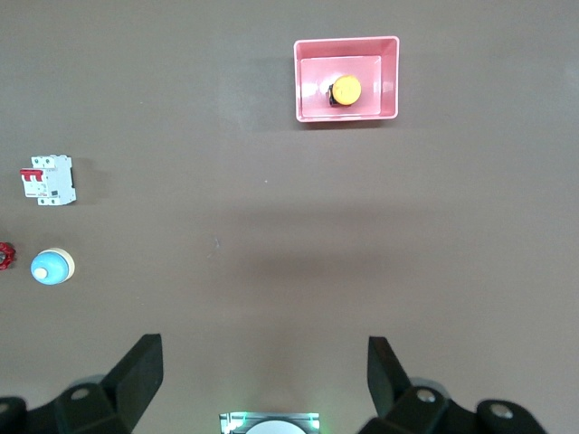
1. Tap the white circuit breaker on its side farthest from the yellow button near x=346, y=89. Does it scoot left or right as the camera sees it? Return JSON.
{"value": "right"}
2. Picture a shutter sliding down over the image from the top. Which gets covered first: the yellow button near x=346, y=89 or the white circuit breaker? Return JSON.
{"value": "the yellow button"}
3. Moving the white circuit breaker only sideways to close the gap with the yellow button near x=346, y=89, does it go left or right? Return JSON.
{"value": "right"}
4. Would placing the yellow button near x=346, y=89 require less free space than placing the white circuit breaker? Return JSON.
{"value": "yes"}
5. Would placing the white circuit breaker require more free space than placing the yellow button near x=346, y=89? Return JSON.
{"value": "yes"}
